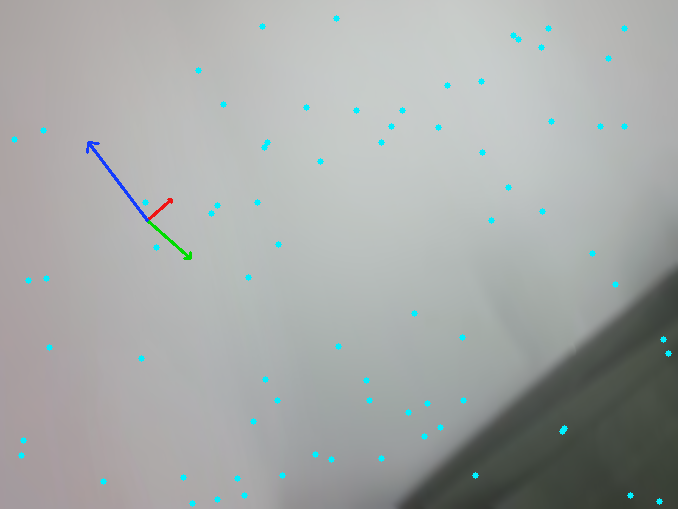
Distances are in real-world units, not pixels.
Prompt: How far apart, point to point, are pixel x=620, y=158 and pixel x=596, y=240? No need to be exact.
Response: Around 48 mm.

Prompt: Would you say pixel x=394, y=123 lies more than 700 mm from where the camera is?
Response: no

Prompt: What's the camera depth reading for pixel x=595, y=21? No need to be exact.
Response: The camera is 344 mm from pixel x=595, y=21.

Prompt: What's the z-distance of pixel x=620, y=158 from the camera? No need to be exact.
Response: Approximately 315 mm.

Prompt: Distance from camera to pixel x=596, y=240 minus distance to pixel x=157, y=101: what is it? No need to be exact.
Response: I'd say 60 mm.

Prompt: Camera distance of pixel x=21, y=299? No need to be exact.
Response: I'd estimate 190 mm.

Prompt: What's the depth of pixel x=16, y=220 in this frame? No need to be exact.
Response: 197 mm from the camera.

